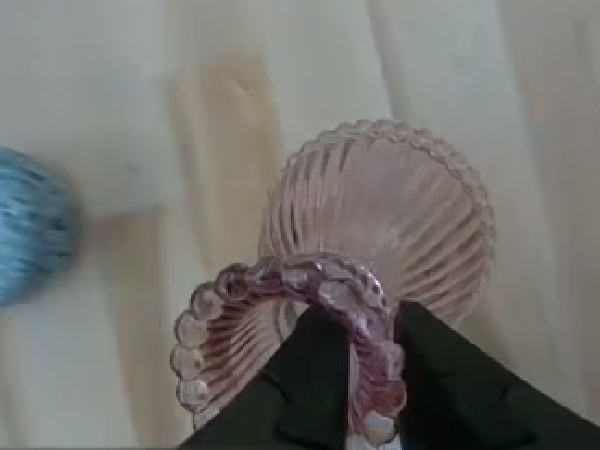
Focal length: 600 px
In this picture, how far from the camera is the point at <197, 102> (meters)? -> About 0.24 meters from the camera.
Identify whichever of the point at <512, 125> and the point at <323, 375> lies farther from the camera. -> I'd go with the point at <512, 125>.
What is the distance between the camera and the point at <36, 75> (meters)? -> 0.25 meters from the camera.
